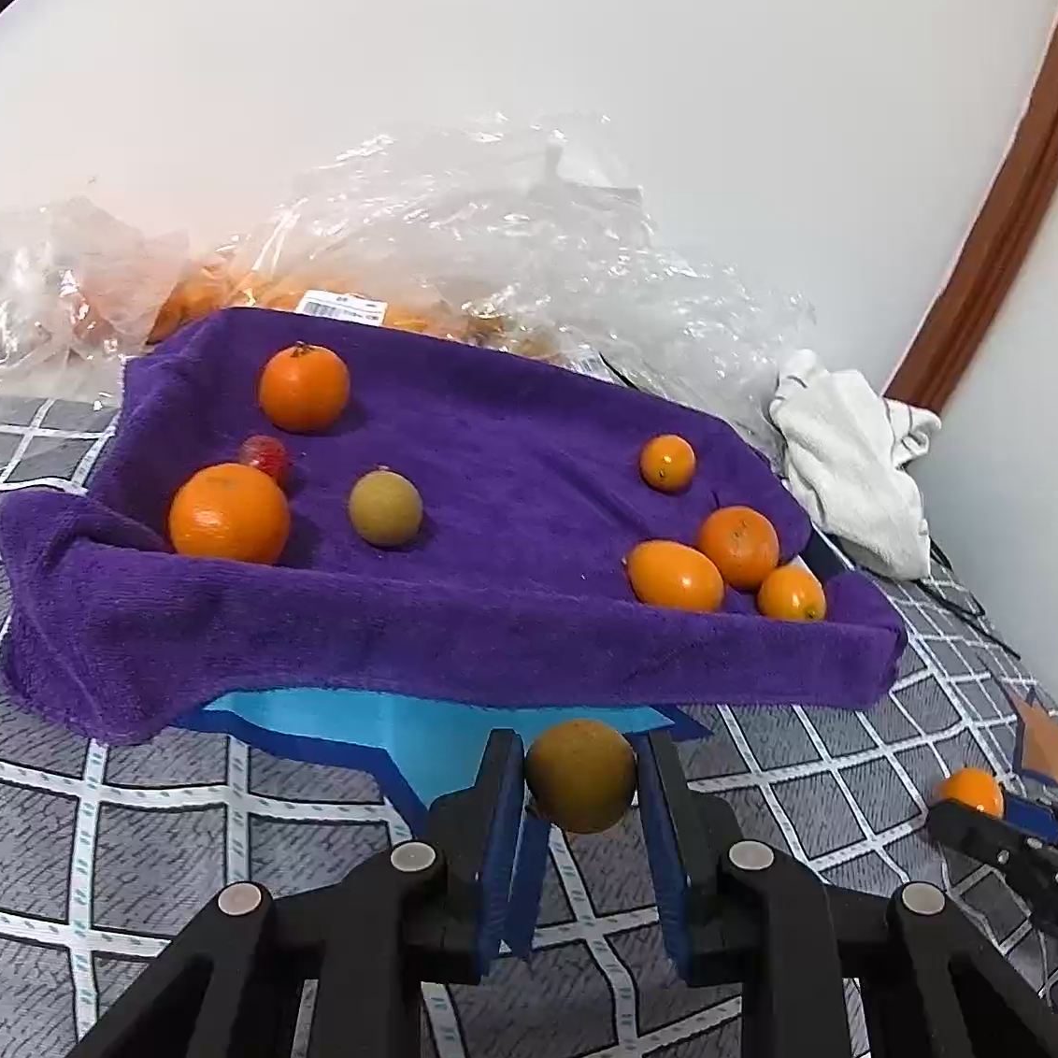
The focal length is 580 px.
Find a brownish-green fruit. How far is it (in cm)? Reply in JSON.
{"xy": [579, 764], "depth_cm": 11.1}
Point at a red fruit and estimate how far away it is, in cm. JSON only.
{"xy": [263, 451], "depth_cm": 18.1}
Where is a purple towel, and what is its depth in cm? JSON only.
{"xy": [512, 604], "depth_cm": 15.6}
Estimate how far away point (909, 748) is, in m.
0.242
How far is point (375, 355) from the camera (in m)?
0.273
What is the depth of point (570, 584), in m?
0.227
